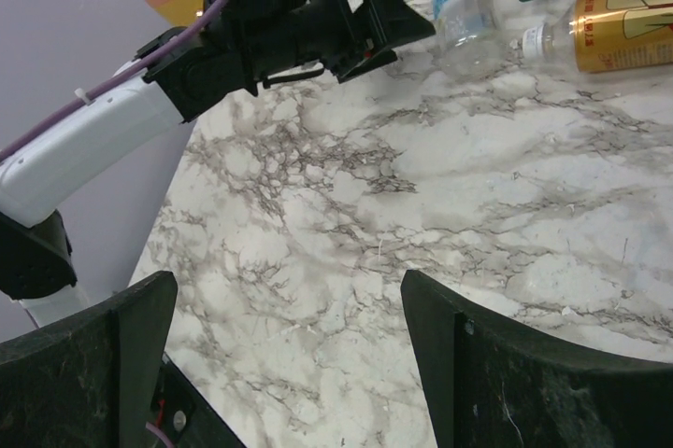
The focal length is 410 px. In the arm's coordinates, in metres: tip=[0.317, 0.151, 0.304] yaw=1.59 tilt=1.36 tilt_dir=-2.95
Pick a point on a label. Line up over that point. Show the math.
Label: pixel (633, 33)
Spot straight below the gripper: (510, 348)
Gap right in the picture ≈ 0.152 m
Gap up in the picture ≈ 0.215 m
Picture right, in the arm's axes = (cos(yaw), sin(yaw)) = (cos(1.59), sin(1.59)) = (-0.019, 1.000)
Picture up, in the arm's axes = (-sin(yaw), cos(yaw)) = (-1.000, -0.019)
Move = gap right * picture right + gap up * picture up = 0.152 * (-0.019, 1.000) + 0.215 * (-1.000, -0.019) = (-0.218, 0.148) m
Target = tip + move = (0.317, 0.151) + (-0.218, 0.148) = (0.099, 0.299) m
Distance to move = sqrt((-0.218)^2 + 0.148^2) = 0.263 m
Lined up before the move (within 0.02 m)? 0.263 >= 0.02, so no
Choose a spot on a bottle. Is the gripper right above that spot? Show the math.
Bottle: pixel (465, 22)
Spot straight below the gripper: (510, 348)
Gap right in the picture ≈ 0.042 m (measured parallel to the ground, though from here the point appears left of the landing spot)
Gap up in the picture ≈ 0.307 m
Picture right, in the arm's axes = (cos(yaw), sin(yaw)) = (cos(1.59), sin(1.59)) = (-0.019, 1.000)
Picture up, in the arm's axes = (-sin(yaw), cos(yaw)) = (-1.000, -0.019)
Move = gap right * picture right + gap up * picture up = 0.042 * (-0.019, 1.000) + 0.307 * (-1.000, -0.019) = (-0.308, 0.036) m
Target = tip + move = (0.317, 0.151) + (-0.308, 0.036) = (0.009, 0.187) m
Distance to move = sqrt((-0.308)^2 + 0.036^2) = 0.310 m
Lined up (within 0.02 m)? 0.310 >= 0.02, so no
